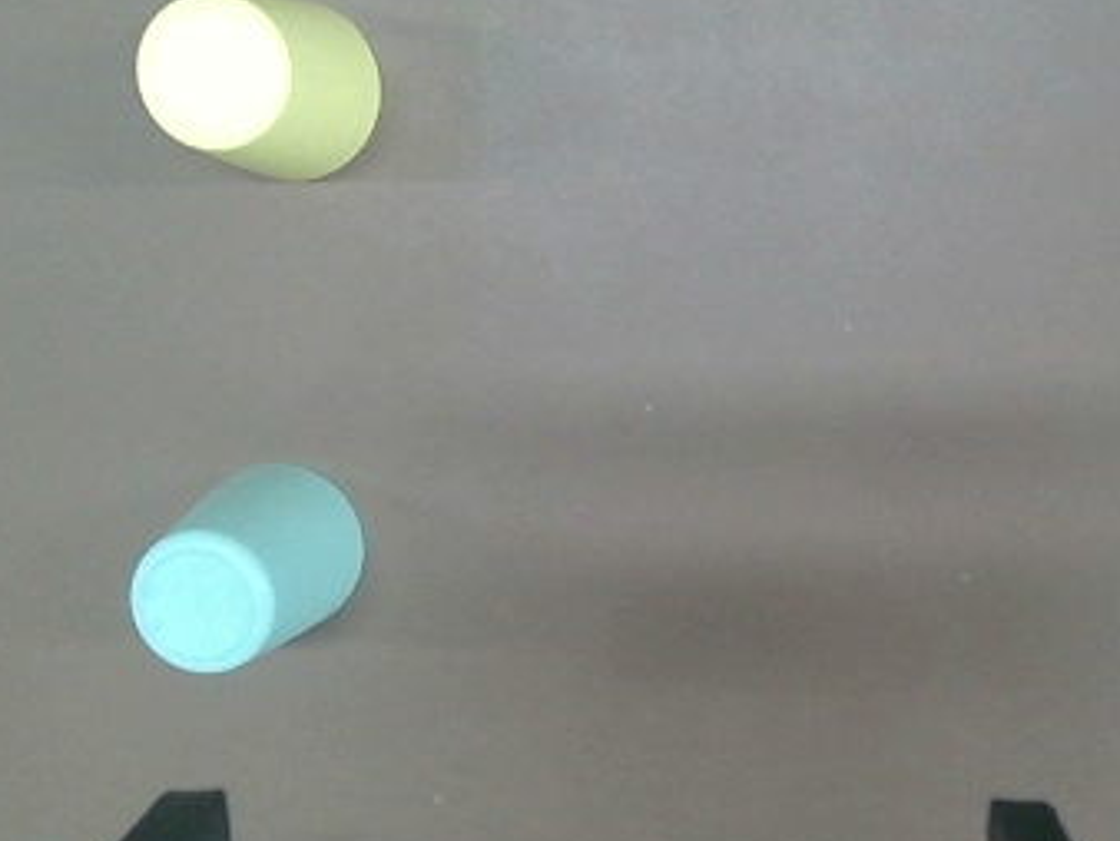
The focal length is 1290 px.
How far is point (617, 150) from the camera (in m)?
0.54
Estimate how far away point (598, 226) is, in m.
0.54
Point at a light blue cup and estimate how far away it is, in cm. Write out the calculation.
Pixel: (260, 557)
Opposite edges: (143, 637), (347, 501)
Span in the image = √((347 - 143)² + (637 - 501)²) = 245 px
Physical span ≈ 10.0 cm
Distance from the camera = focal length · physical span / span in the image = 1290 · 10.0 / 245 = 52.7 cm
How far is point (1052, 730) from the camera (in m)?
0.56
